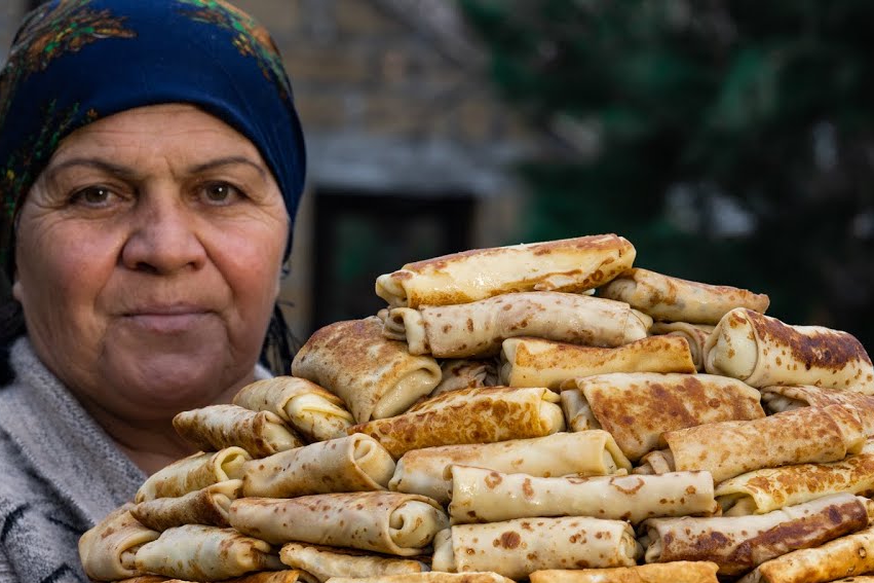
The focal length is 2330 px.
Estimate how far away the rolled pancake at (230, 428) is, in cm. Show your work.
Edges: (172, 423), (304, 443)
Physical size ≈ 6.0 cm
Size in the image = √((304 - 172)² + (443 - 423)²) = 134 px
Depth = focal length · physical size / size in the image = 2330 · 6.0 / 134 = 104.3 cm
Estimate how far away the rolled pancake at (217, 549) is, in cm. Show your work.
Edges: (133, 565), (284, 565)
Physical size ≈ 6.6 cm
Size in the image = 284 - 133 = 151 px
Depth = focal length · physical size / size in the image = 2330 · 6.6 / 151 = 101.8 cm
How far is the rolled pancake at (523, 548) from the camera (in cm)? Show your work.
Edges: (434, 560), (636, 539)
Physical size ≈ 8.4 cm
Size in the image = √((636 - 434)² + (560 - 539)²) = 203 px
Depth = focal length · physical size / size in the image = 2330 · 8.4 / 203 = 96.4 cm
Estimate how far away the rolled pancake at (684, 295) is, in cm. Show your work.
Edges: (609, 282), (764, 313)
Physical size ≈ 7.1 cm
Size in the image = √((764 - 609)² + (313 - 282)²) = 158 px
Depth = focal length · physical size / size in the image = 2330 · 7.1 / 158 = 104.7 cm
